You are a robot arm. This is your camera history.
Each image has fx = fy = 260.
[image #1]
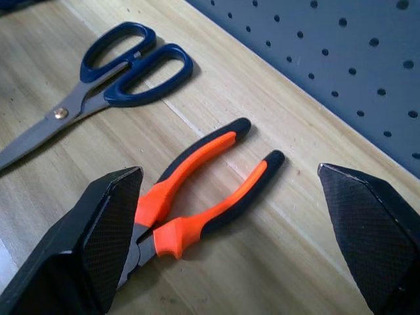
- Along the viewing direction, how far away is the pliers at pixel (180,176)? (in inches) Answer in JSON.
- {"value_in": 6.3}
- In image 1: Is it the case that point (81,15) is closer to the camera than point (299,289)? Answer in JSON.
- {"value": false}
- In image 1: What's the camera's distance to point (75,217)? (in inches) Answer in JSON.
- {"value_in": 2.6}
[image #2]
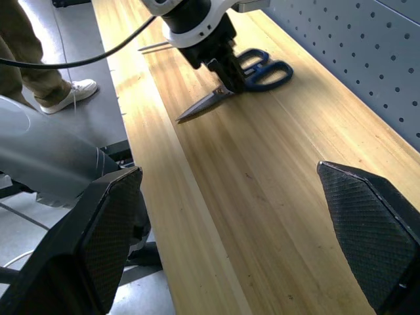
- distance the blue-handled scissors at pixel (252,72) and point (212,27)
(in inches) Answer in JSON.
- {"value_in": 5.1}
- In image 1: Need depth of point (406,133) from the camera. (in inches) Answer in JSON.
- {"value_in": 7.1}
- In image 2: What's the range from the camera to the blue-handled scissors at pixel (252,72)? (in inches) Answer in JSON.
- {"value_in": 14.1}
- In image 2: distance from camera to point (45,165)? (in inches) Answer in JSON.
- {"value_in": 11.8}
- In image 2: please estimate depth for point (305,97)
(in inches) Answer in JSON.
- {"value_in": 13.2}
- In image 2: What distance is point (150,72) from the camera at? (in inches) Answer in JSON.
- {"value_in": 14.9}
